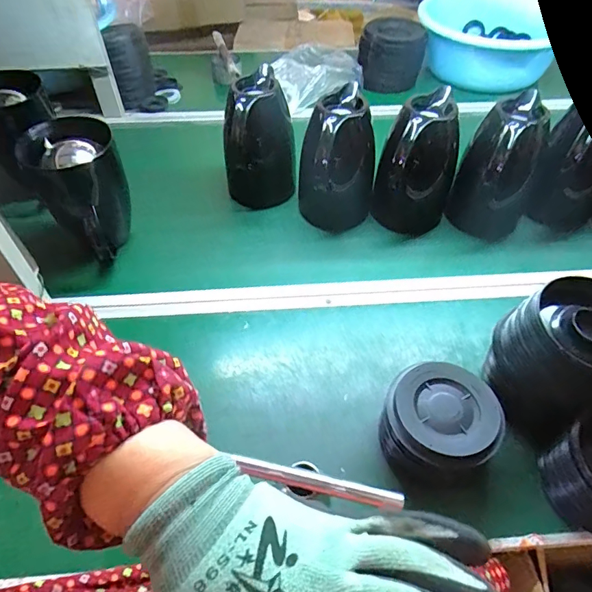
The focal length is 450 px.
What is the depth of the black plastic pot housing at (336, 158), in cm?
75.0
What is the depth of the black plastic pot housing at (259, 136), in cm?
78.6
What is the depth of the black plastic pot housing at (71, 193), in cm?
67.7
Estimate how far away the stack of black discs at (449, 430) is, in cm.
50.7
